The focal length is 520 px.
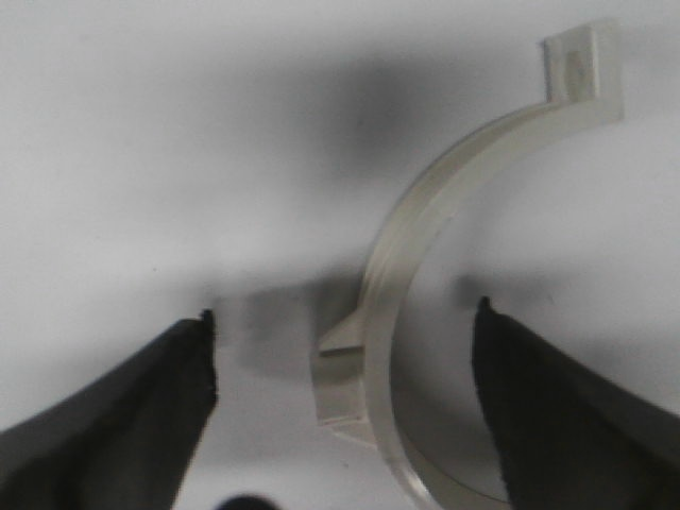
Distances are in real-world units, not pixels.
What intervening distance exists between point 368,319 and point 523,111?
6.3 centimetres

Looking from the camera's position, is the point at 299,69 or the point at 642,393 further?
the point at 642,393

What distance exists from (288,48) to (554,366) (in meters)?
0.090

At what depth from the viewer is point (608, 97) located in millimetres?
123

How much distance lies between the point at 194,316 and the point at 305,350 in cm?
3.0

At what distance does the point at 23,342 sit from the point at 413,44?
4.82 inches

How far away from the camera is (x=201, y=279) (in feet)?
0.437

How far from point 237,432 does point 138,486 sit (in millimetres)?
58

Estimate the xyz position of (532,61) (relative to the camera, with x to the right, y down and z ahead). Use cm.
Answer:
(4.7, -4.2, 12.9)

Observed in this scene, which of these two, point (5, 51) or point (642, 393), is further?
point (642, 393)

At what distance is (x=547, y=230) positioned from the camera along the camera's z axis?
0.453 feet

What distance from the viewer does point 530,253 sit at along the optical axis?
13.9cm

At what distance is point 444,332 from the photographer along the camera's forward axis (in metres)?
0.141

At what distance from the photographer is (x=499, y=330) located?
0.111m

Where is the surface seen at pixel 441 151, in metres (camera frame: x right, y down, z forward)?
(0.025, -0.020, 0.132)

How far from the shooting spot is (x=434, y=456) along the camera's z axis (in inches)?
5.62

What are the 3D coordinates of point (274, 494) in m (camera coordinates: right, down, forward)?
(-0.018, 0.073, 0.145)

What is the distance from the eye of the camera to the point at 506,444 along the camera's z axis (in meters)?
0.105

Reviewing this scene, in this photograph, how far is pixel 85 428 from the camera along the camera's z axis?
7.2 cm

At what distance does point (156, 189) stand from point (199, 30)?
39 millimetres
